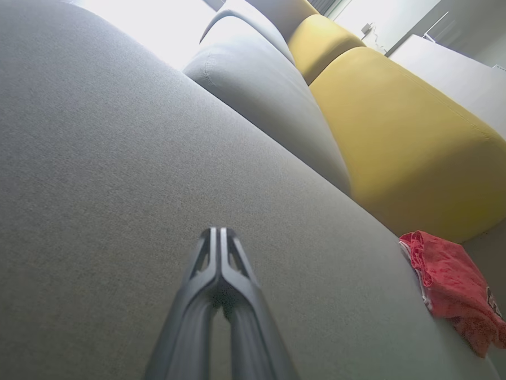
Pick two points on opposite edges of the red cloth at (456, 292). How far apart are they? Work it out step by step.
Physical size ≈ 22.9 cm
Edges: (427, 233), (486, 352)
Size in pixels = sqrt((486 - 427)^2 + (352 - 233)^2) = 133 px
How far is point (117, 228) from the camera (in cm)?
19.5
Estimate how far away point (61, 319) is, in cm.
15.2
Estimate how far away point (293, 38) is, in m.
2.30
